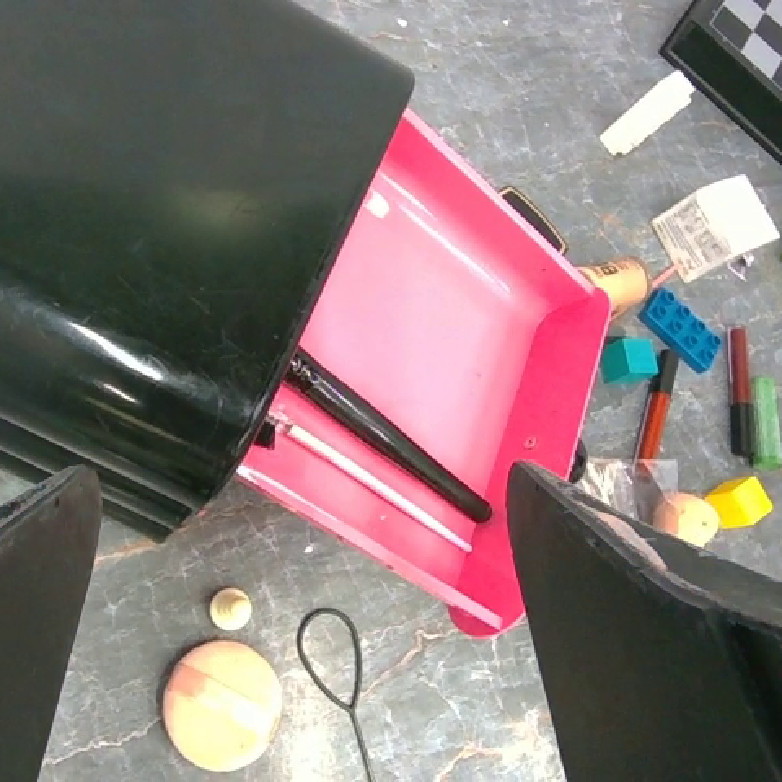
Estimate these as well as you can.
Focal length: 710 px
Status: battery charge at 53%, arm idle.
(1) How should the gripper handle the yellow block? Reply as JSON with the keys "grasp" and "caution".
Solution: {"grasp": "Close the jaws on two opposite sides of the block", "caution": "Avoid bumping the round wooden piece beside it"}
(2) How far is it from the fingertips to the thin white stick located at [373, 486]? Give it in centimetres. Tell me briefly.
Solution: The gap is 13.7 cm.
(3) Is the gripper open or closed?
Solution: The gripper is open, with its two jaws set well apart.
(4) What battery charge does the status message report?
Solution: The status message reports a battery charge of 53%.
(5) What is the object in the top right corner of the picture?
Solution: It looks like part of a chessboard with a dark border and black and white squares.
